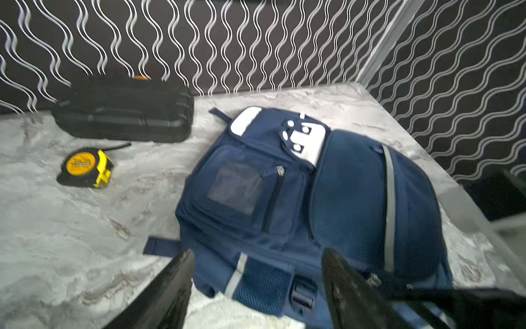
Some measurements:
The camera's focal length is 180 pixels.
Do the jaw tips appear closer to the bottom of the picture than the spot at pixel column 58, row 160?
yes
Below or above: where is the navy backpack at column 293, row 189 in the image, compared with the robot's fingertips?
above
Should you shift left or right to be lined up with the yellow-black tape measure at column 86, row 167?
left
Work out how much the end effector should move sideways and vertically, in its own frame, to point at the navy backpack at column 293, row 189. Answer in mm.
right by 56 millimeters / down by 95 millimeters
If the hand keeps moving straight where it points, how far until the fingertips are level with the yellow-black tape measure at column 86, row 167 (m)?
about 0.225 meters
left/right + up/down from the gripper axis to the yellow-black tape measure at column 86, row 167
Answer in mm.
left by 311 millimeters / down by 73 millimeters
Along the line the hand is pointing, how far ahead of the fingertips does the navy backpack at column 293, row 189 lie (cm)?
about 19.4 centimeters
